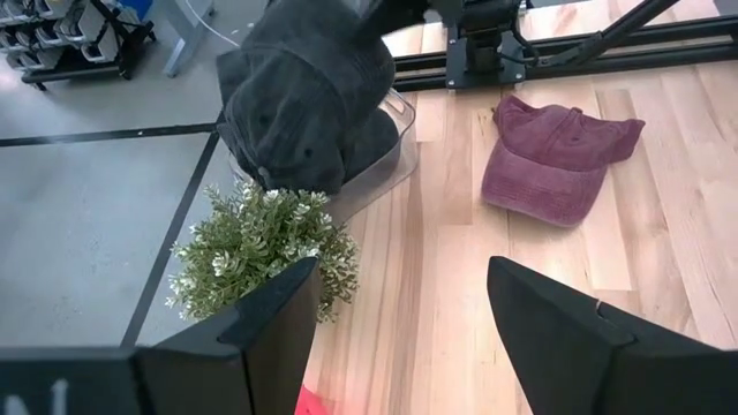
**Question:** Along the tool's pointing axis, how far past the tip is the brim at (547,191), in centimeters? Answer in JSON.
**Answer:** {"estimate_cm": 35.8}

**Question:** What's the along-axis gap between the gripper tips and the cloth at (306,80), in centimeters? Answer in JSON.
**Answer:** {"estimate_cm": 32.2}

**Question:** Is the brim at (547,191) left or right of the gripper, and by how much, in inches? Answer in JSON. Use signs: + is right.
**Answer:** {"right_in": 8.3}

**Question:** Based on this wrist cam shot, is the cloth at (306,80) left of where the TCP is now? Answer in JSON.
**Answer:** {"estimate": true}

